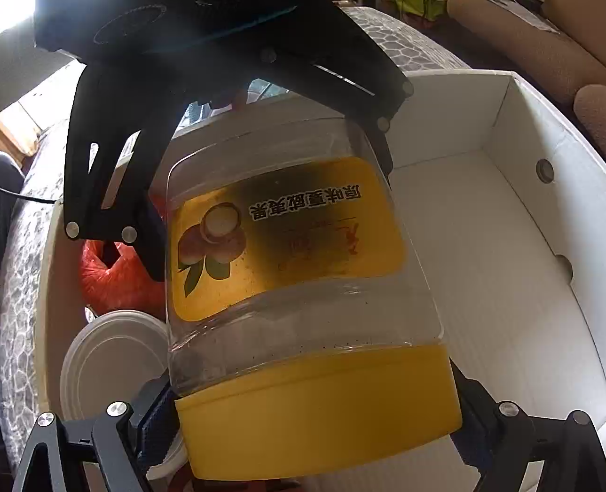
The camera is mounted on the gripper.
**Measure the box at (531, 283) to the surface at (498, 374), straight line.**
A straight line from the box at (531, 283) to the surface at (498, 374) would be 3.2 inches long.

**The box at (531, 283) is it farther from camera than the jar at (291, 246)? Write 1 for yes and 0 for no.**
1

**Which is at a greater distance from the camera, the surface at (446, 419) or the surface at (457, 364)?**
Between the surface at (446, 419) and the surface at (457, 364), the one lying at greater depth is the surface at (457, 364).

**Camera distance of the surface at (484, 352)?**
From where the picture was taken, the surface at (484, 352) is about 6.6 inches away.

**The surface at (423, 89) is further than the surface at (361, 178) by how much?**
The depth of the surface at (423, 89) exceeds that of the surface at (361, 178) by 3.1 inches.

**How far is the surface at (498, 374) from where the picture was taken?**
Relative to the camera, the surface at (498, 374) sits at a depth of 6.2 inches.

